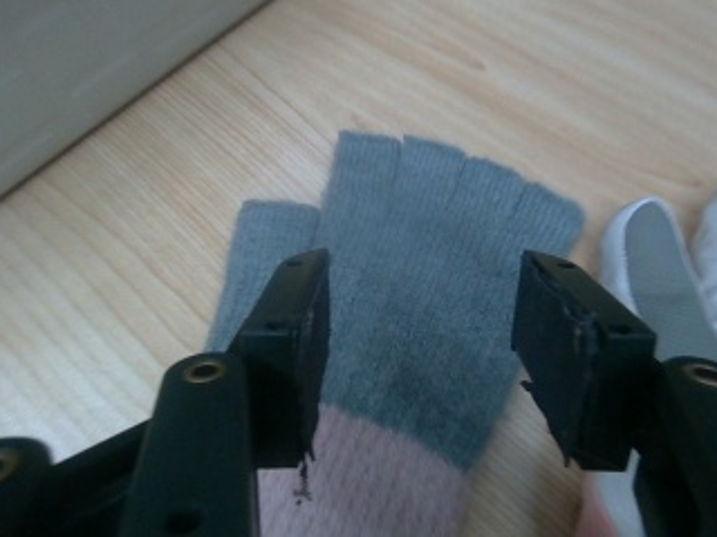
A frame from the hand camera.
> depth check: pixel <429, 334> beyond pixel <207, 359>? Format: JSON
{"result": true}
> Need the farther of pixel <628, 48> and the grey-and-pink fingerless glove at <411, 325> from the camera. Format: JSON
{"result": "pixel <628, 48>"}
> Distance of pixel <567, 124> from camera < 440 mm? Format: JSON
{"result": true}
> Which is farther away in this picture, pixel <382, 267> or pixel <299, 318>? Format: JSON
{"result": "pixel <382, 267>"}
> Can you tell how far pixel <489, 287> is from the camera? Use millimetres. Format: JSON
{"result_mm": 154}
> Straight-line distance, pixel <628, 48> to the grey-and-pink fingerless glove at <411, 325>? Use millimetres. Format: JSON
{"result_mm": 168}
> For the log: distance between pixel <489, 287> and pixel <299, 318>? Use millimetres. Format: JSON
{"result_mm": 93}
